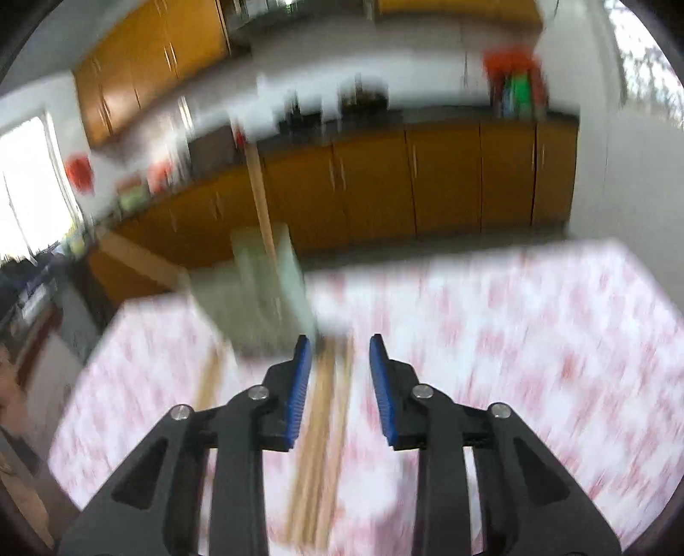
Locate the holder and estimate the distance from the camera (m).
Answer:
[261, 295], 0.254 m

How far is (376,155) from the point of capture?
4.054 feet

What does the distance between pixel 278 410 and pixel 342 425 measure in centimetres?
20.8

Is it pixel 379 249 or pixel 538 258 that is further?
pixel 379 249

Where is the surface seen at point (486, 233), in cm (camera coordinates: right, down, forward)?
(91.1, -28.5, 144.0)

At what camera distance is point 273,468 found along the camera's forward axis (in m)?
0.218

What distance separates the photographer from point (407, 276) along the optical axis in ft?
1.376

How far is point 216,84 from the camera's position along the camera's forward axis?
4.658 feet

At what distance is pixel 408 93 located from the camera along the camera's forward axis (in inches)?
56.30

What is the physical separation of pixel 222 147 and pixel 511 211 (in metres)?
2.070

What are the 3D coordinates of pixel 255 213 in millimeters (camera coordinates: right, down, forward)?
(-507, -391, 1472)

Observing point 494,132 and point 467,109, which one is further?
point 467,109

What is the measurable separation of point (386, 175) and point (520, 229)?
3.125ft

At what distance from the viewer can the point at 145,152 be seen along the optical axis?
1.738 metres

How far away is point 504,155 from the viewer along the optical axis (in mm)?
1130

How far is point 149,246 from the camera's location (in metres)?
1.660

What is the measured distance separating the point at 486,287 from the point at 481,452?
1.156ft

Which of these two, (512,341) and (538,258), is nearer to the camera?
(512,341)
